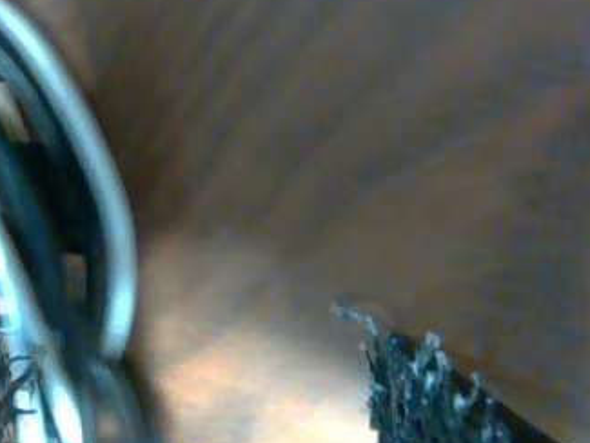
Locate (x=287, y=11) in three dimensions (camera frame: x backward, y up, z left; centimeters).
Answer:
(-9.0, 3.2, 0.1)

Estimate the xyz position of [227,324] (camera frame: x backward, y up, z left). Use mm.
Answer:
(-113, -19, 13)

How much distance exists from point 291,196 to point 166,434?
0.064 m

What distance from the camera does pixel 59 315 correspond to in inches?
4.28

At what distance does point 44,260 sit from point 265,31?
59 mm

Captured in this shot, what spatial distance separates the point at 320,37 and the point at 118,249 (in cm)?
5.6

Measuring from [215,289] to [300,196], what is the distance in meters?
0.026

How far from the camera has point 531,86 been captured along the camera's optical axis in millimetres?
84

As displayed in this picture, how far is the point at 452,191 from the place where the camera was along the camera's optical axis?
3.60 inches

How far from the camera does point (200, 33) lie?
3.76 inches

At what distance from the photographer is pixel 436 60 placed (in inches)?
3.39

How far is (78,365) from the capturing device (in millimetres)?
113

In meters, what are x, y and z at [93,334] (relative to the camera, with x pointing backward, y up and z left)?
(-0.115, -0.023, 0.041)

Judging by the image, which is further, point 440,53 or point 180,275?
point 180,275

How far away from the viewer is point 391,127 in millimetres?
91

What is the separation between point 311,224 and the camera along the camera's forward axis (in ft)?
0.330

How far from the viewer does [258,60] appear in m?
0.094

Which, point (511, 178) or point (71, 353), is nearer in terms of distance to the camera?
point (511, 178)
